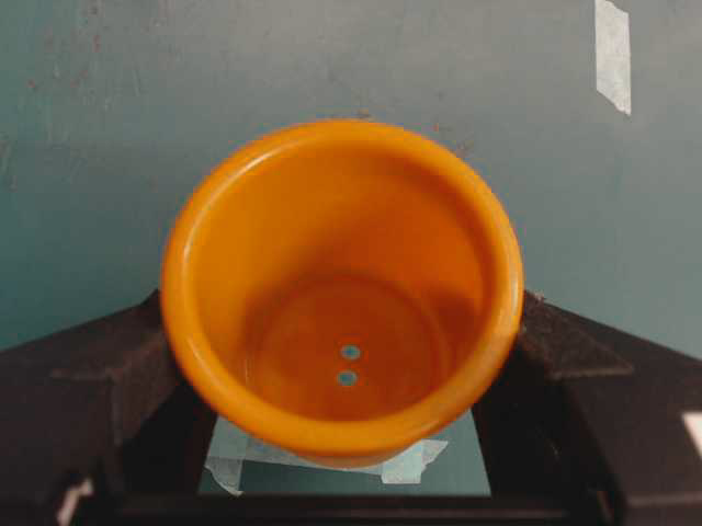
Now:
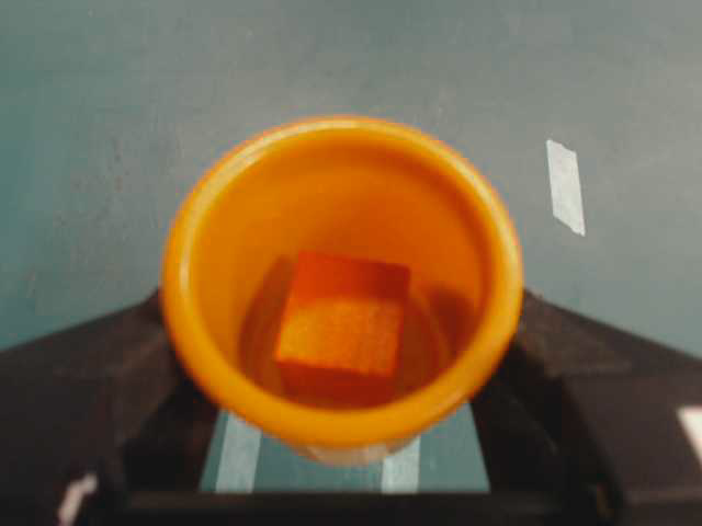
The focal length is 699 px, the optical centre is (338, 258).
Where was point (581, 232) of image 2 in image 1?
[626, 111]
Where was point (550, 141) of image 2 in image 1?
[598, 0]
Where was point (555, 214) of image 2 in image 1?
[598, 87]
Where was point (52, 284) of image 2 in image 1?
[28, 161]
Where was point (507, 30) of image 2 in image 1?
out of view
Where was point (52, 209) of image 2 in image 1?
[22, 72]
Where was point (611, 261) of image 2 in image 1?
[656, 146]
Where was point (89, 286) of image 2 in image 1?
[70, 164]
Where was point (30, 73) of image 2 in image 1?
out of view
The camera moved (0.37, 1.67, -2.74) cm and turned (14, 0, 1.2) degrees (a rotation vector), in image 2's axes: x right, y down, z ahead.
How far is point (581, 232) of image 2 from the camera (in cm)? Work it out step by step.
Same point in image 1: (626, 111)
Lens distortion: small
Without the rotation = (626, 111) rotated by (-14, 0, -1.2) degrees = (618, 278)
Shift in y = 278 - 232 = 46 px
Pixels from centre = 278 - 258 = 20 px
Depth = (focal length * move down - pixels from centre * move ahead) / shift = (699 * 1.67 - 20 * (-2.74)) / 46 = (1167.33 - (-54.8)) / 46 = 1222.13 / 46 = 26.6 cm
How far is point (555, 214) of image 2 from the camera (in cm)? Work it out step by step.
Same point in image 1: (598, 87)
Lens distortion: small
Without the rotation = (598, 87) rotated by (-14, 0, -1.2) degrees = (589, 256)
Shift in y = 256 - 214 = 42 px
Pixels from centre = 256 - 258 = -2 px
Depth = (focal length * move down - pixels from centre * move ahead) / shift = (699 * 1.67 - (-2) * (-2.74)) / 42 = (1167.33 - 5.48) / 42 = 1161.85 / 42 = 27.7 cm
